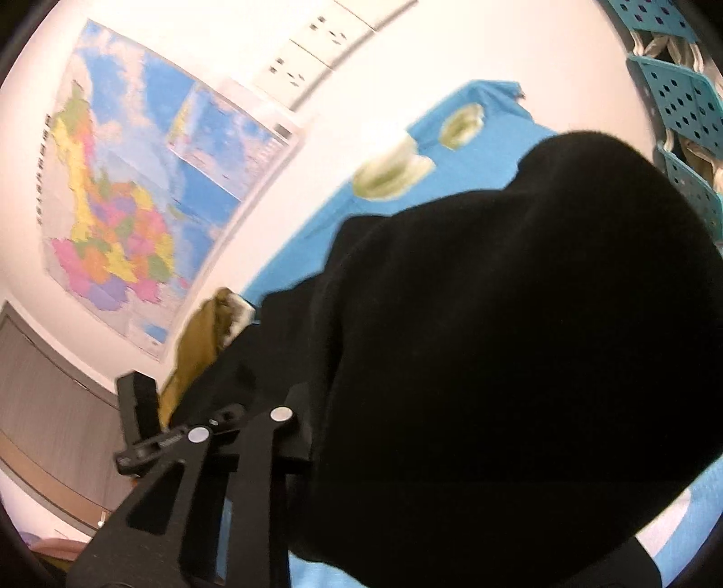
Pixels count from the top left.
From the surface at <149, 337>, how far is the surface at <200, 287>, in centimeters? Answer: Straight line: 40 cm.
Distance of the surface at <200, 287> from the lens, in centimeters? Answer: It's roughly 57 cm from the lens.
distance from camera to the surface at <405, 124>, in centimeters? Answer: Its depth is about 35 cm.
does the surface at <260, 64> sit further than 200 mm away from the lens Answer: yes
